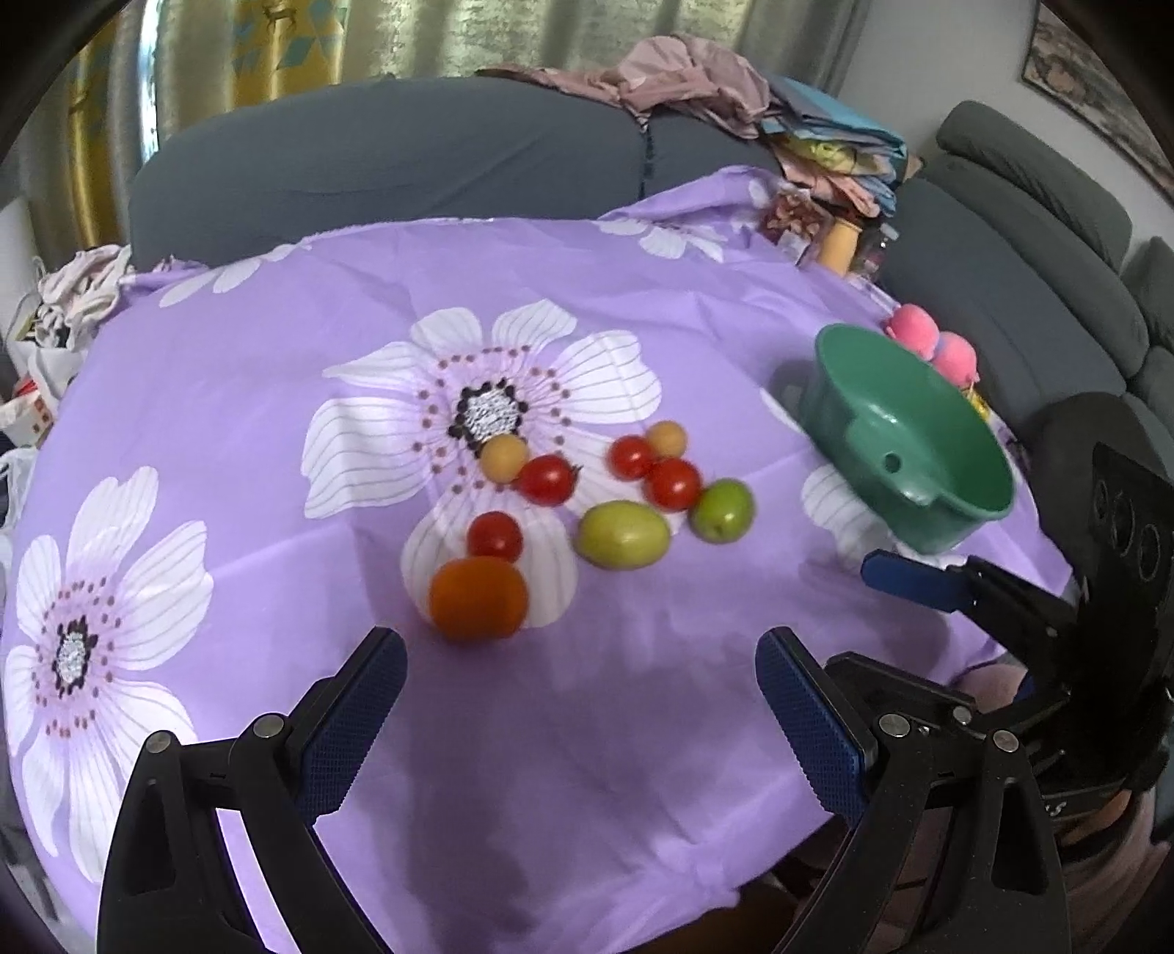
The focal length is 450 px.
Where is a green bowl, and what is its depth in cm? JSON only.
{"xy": [902, 435], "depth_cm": 34.9}
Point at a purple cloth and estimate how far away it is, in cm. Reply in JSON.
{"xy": [254, 485], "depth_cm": 20.4}
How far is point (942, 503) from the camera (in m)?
0.206
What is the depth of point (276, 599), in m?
0.166
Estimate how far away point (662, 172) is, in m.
0.551
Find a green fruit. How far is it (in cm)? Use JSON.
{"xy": [621, 534], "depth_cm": 21.1}
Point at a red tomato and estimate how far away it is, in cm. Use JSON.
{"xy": [495, 534], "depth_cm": 20.7}
